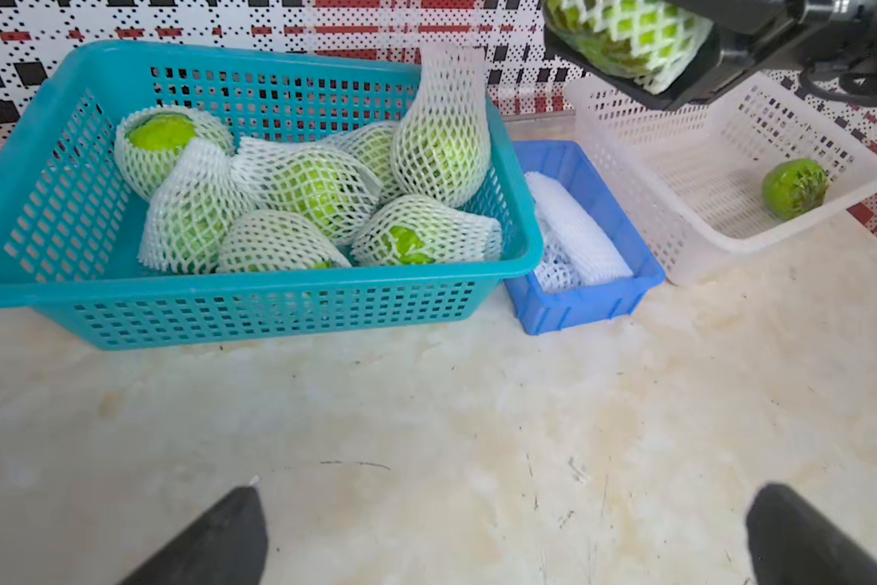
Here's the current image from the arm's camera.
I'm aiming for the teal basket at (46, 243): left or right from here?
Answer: left
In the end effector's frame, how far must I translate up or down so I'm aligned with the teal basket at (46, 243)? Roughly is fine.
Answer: down 7 cm
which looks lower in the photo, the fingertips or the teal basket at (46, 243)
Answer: the fingertips
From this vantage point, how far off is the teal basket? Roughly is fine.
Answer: roughly 33 cm
